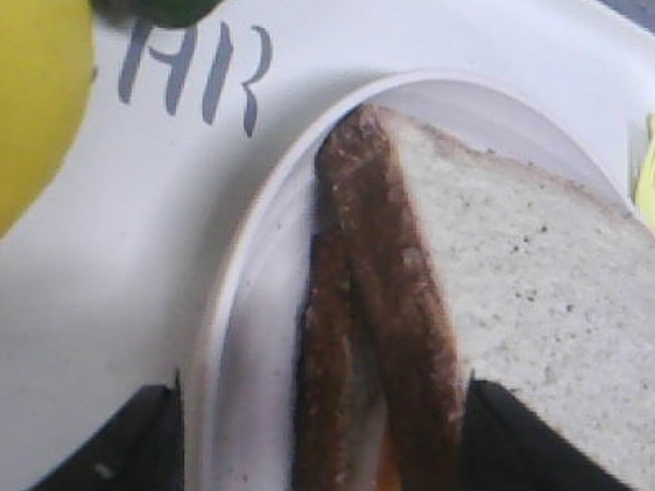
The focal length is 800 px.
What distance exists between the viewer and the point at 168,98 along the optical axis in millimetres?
187

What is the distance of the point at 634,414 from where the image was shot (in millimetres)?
199

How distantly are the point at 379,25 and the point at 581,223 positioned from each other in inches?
3.31

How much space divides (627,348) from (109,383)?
0.13 meters

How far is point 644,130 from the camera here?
35.2 cm

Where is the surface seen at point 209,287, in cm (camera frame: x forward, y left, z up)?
(18.5, 2.7, -1.0)

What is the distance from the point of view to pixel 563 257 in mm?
209

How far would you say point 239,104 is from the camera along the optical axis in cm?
20.2

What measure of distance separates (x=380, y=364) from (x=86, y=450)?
8.5 centimetres

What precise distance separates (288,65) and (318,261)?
0.190 feet

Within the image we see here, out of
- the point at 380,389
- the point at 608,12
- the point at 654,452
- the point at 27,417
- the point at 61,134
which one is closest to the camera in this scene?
the point at 61,134

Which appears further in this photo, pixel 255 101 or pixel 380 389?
pixel 255 101

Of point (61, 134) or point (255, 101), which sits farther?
point (255, 101)

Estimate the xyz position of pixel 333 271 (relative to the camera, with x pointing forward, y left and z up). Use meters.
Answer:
(0.186, -0.001, -0.006)

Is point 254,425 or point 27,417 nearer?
point 27,417

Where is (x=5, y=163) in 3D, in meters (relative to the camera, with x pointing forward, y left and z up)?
(0.105, 0.042, 0.011)

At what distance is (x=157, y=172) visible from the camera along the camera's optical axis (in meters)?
0.18

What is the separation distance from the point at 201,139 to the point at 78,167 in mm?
34

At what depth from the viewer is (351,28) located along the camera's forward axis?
23.6 cm

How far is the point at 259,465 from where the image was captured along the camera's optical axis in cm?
18.4

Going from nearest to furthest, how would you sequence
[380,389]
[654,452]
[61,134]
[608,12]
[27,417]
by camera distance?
[61,134] < [27,417] < [380,389] < [654,452] < [608,12]

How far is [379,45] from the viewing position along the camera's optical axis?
0.800ft

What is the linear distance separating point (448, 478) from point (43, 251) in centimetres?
9.0
